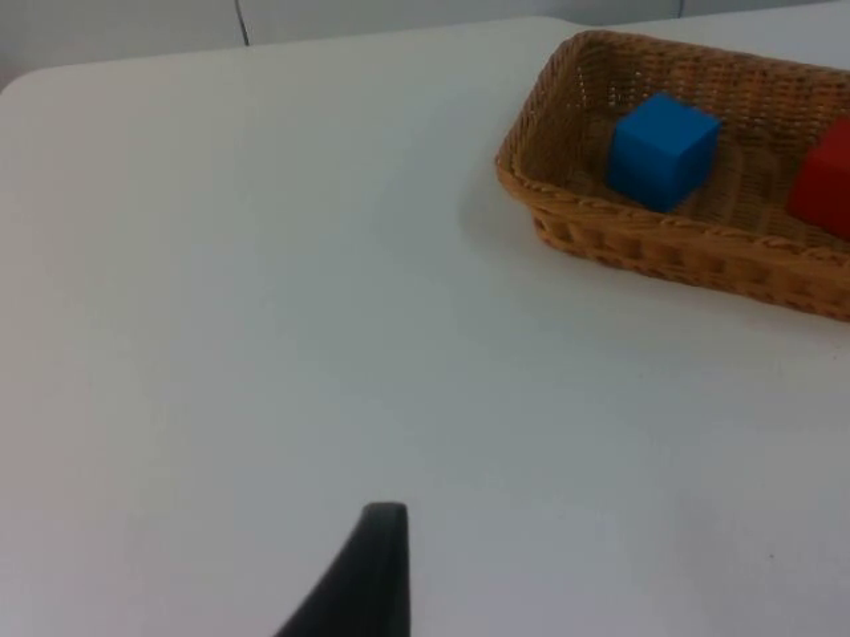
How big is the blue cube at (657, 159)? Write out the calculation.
Real span ~ 6.7 cm
Edge pixels: (638, 200), (683, 105)
Span in pixels = sqrt((683 - 638)**2 + (200 - 105)**2) = 105 px
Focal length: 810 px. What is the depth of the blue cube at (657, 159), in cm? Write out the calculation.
Distance = focal length * real span / span in pixels = 810 * 6.7 / 105 = 51.7 cm
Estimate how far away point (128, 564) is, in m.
0.421
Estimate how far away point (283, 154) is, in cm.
63.2
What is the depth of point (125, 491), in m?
0.449
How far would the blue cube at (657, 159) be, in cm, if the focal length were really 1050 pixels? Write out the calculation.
Distance = focal length * real span / span in pixels = 1050 * 6.7 / 105 = 67.0 cm
